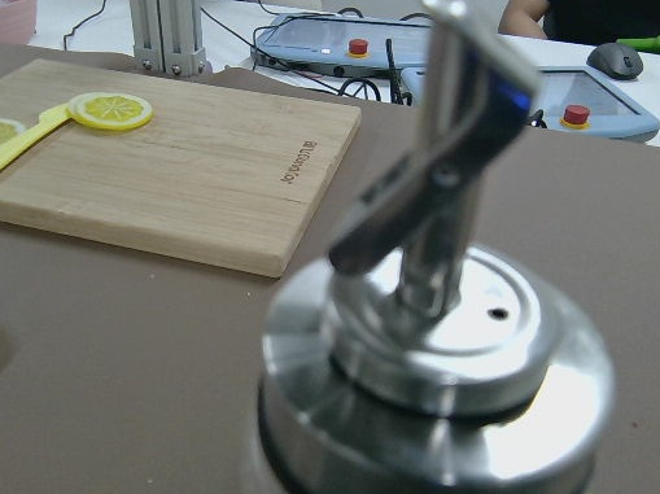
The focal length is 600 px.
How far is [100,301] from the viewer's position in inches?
13.15

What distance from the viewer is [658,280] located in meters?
0.38

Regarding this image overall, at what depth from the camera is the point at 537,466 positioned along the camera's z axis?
0.430 ft

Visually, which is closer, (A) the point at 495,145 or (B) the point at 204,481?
(A) the point at 495,145

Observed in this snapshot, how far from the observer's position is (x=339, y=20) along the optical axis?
1.10 meters

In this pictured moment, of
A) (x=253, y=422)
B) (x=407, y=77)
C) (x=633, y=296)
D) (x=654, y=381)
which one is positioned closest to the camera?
(x=253, y=422)

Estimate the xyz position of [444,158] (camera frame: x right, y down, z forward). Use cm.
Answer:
(2.2, -1.7, 11.7)

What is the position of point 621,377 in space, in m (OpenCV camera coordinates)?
(0.151, 0.068, 0.312)

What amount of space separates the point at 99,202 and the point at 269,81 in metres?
0.27

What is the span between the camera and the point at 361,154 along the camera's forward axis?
19.72 inches

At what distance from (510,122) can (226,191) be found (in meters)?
0.32

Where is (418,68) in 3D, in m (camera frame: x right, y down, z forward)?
(0.130, -0.264, 0.900)

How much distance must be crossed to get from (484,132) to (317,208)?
1.026 ft

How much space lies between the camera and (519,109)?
0.355 ft

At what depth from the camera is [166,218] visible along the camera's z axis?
37.7 centimetres

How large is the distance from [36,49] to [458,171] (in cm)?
67.8

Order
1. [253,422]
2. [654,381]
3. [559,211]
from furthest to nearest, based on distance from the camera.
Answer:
[559,211] → [654,381] → [253,422]

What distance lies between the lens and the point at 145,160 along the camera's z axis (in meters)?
0.44

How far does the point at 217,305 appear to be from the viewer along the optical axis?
1.107 feet

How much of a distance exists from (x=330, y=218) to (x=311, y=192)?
22mm

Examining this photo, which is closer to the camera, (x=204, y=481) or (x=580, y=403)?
(x=580, y=403)

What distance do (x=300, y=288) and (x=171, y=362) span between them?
0.513ft

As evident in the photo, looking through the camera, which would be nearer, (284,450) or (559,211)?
(284,450)
